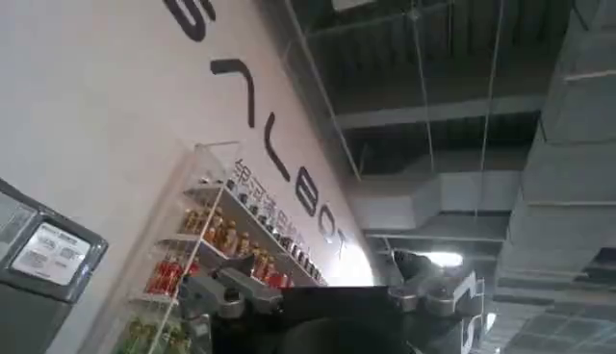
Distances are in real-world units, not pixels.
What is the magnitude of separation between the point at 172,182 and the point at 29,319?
132.1 centimetres

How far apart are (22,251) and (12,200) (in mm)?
85

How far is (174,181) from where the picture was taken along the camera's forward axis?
70.53 inches

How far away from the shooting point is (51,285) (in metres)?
0.544

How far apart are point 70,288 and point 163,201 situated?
120.5 cm

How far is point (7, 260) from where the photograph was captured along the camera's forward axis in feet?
1.611

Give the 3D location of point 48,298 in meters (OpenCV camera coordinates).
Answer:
(-0.458, 0.205, 0.543)

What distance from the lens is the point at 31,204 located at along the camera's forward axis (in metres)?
0.522

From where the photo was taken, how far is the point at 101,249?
0.633 metres

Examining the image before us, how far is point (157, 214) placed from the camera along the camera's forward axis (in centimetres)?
166.8

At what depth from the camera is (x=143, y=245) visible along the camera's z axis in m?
1.587

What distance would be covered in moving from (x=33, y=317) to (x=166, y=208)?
4.001 feet

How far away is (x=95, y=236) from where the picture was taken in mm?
621

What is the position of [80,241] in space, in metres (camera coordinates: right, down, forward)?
(-0.438, 0.115, 0.590)

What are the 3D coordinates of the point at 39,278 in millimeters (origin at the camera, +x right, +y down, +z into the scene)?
(-461, 165, 529)

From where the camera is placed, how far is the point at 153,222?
1.645 m
